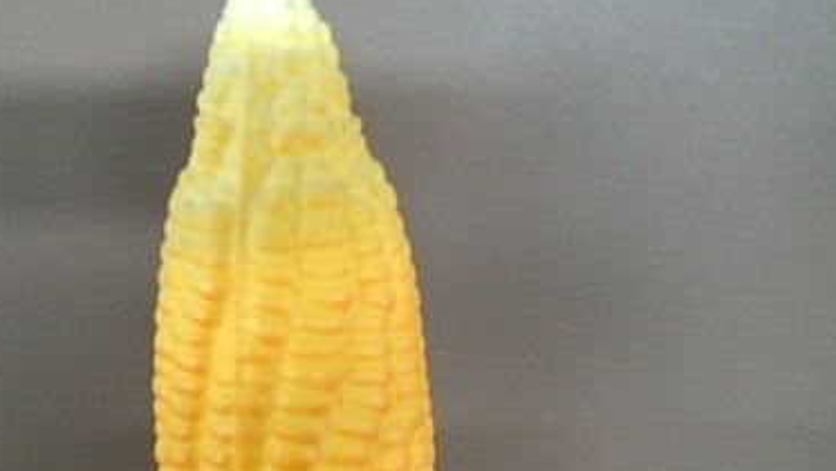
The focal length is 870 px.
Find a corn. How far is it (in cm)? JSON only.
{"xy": [294, 395], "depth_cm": 12.1}
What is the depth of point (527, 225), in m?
0.21
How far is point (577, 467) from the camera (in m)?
0.22
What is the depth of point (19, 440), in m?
0.23
